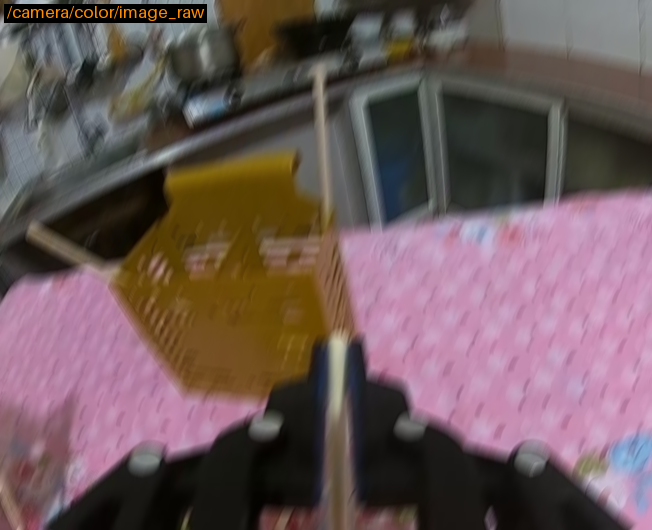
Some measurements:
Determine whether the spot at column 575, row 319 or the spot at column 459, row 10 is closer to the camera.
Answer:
the spot at column 575, row 319
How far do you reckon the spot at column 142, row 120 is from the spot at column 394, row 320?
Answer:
141.9cm
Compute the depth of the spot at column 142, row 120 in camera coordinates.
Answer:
134.9cm
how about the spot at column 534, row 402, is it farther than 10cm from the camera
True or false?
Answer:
true
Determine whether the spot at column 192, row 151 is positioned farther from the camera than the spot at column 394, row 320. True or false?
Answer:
true
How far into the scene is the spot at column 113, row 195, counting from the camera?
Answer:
99.9cm
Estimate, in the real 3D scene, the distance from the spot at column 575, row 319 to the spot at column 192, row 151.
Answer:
101.2cm
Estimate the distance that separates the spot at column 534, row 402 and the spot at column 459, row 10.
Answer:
185.4cm
